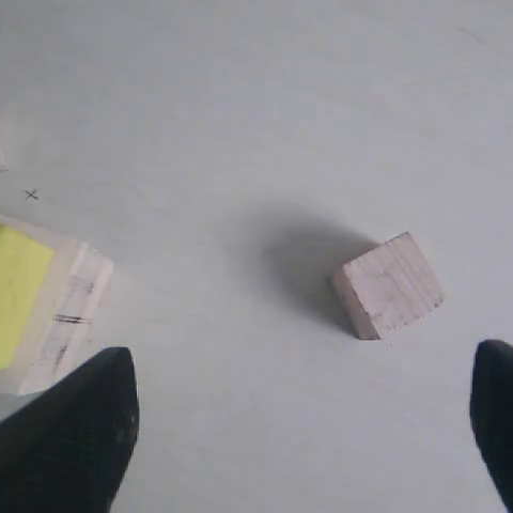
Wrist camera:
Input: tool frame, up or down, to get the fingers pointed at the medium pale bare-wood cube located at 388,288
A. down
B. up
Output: A.
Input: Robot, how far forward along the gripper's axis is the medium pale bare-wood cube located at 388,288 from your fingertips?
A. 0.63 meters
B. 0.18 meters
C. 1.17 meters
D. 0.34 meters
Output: B.
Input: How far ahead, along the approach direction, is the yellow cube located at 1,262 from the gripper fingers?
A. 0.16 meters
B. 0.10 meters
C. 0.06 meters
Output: B.
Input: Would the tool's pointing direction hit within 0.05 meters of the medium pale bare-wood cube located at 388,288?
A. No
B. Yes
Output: A.
